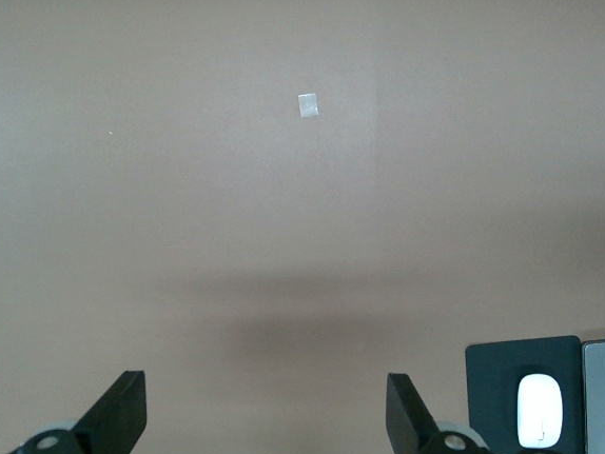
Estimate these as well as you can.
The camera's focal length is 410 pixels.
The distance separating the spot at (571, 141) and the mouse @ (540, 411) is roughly 375 mm.
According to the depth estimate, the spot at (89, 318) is 596 mm from the camera.
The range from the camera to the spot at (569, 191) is 563 mm.
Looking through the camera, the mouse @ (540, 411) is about 574 mm away.
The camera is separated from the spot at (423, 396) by 599 mm.
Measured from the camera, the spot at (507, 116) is 553 mm away.
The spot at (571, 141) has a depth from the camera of 555 mm.
